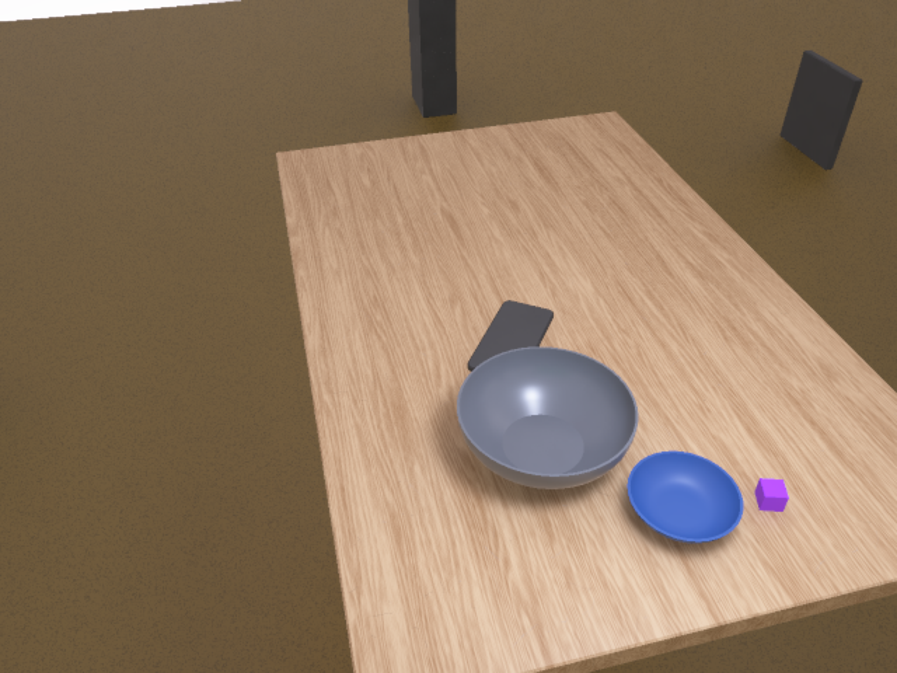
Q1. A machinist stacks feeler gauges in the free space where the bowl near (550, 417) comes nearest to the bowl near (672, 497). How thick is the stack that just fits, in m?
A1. 0.016 m

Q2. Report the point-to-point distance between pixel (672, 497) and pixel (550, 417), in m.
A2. 0.161 m

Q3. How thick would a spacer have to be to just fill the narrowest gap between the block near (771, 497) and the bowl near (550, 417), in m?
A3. 0.132 m

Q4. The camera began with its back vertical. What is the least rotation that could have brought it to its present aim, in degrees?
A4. 40°

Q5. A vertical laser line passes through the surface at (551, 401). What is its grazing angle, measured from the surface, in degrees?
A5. 58°

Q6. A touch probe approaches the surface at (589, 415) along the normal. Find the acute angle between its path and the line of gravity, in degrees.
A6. 35°

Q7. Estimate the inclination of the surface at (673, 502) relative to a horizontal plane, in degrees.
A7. 0°

